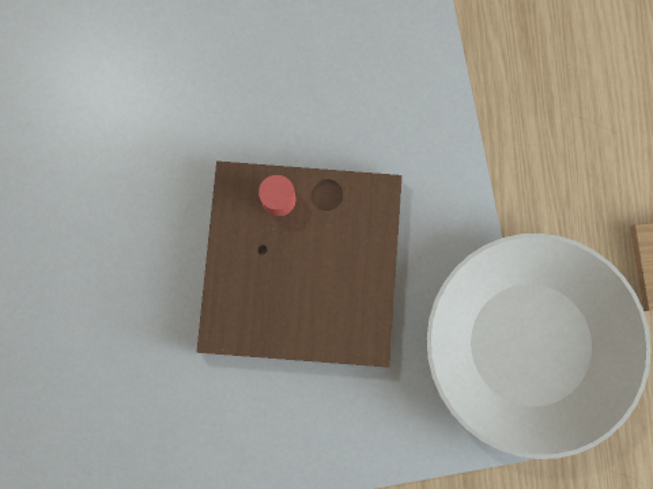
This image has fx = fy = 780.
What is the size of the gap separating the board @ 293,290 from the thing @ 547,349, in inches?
1.0
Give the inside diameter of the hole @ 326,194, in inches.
0.9
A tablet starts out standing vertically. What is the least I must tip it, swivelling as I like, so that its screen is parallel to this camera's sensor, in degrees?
81
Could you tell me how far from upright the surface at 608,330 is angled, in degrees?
58
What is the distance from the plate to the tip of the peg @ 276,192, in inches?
1.0
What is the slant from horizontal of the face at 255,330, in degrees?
0
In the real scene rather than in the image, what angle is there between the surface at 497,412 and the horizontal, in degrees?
32
